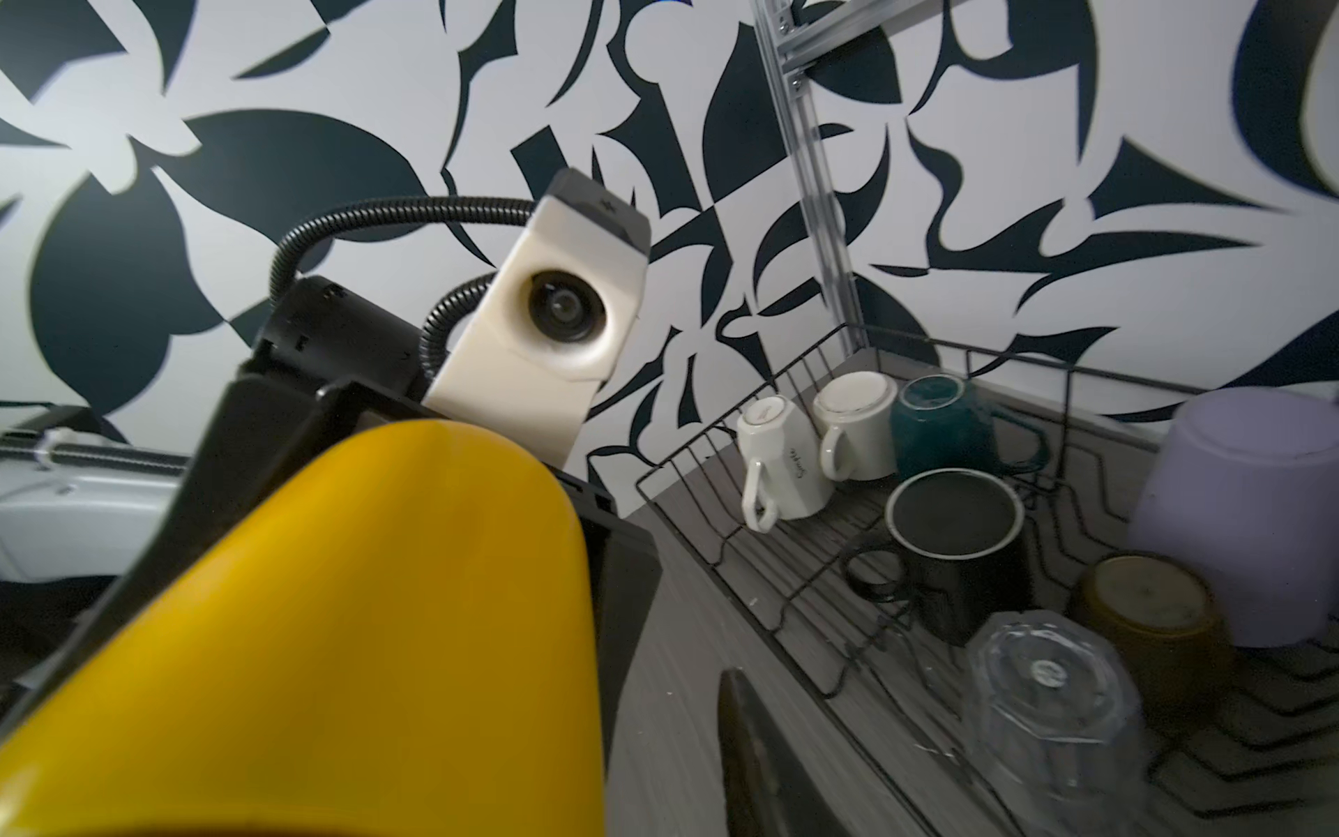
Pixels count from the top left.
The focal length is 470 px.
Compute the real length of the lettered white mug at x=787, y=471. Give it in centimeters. roughly 12.5 centimeters
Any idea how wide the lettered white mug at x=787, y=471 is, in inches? roughly 3.1 inches
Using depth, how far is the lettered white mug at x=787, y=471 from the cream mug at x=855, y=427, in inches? roughly 3.1 inches
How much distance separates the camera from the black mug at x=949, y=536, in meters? roughly 0.306 meters
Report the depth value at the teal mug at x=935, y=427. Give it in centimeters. roughly 37.4 centimeters
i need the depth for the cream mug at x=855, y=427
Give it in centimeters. roughly 46.6 centimeters
